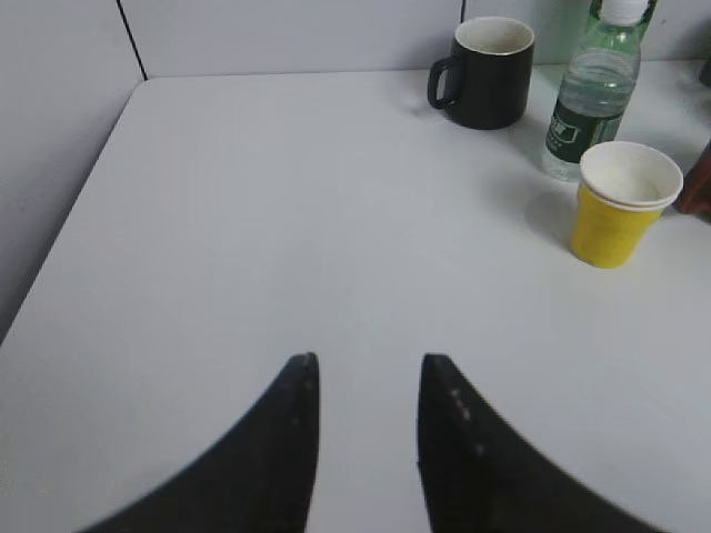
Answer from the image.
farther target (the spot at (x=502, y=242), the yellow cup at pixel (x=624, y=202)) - the spot at (x=502, y=242)
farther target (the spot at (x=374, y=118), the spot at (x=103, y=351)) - the spot at (x=374, y=118)
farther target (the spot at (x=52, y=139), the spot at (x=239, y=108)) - the spot at (x=239, y=108)
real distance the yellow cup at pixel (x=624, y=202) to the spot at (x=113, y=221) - 17.0 inches
